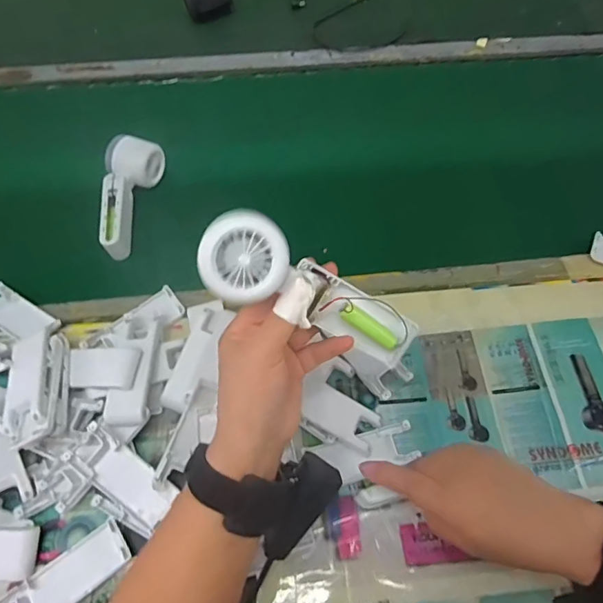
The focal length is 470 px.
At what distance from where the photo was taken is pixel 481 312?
1.696 ft

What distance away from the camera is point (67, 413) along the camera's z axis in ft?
1.494

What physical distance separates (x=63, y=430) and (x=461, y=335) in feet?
1.311

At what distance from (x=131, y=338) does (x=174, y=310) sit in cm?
5.3

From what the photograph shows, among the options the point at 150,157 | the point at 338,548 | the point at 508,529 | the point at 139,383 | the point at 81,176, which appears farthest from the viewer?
the point at 81,176

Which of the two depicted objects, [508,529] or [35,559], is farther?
[35,559]

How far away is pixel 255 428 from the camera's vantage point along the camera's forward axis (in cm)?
30.9

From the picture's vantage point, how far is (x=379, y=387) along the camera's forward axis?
1.521ft

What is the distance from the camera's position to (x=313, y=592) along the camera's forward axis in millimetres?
403

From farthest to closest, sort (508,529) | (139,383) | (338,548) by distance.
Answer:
(139,383), (338,548), (508,529)

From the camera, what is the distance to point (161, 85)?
0.731 meters

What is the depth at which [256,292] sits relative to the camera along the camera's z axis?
12.22 inches

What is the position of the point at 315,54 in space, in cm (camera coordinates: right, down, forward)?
(2.4, -40.8, 75.2)

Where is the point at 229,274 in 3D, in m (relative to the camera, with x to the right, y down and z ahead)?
(-0.045, -0.018, 0.305)

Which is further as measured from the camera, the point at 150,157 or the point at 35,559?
the point at 150,157

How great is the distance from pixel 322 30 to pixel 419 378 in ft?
2.027

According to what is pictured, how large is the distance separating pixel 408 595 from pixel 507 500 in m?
0.127

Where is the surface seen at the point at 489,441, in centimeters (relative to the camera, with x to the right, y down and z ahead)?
(18.1, 13.3, 45.8)

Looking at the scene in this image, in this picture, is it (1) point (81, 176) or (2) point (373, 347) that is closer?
(2) point (373, 347)

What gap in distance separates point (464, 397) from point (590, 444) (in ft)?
0.389

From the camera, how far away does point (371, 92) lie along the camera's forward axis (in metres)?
0.718

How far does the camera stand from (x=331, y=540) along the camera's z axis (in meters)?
0.421

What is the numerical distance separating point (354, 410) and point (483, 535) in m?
0.154
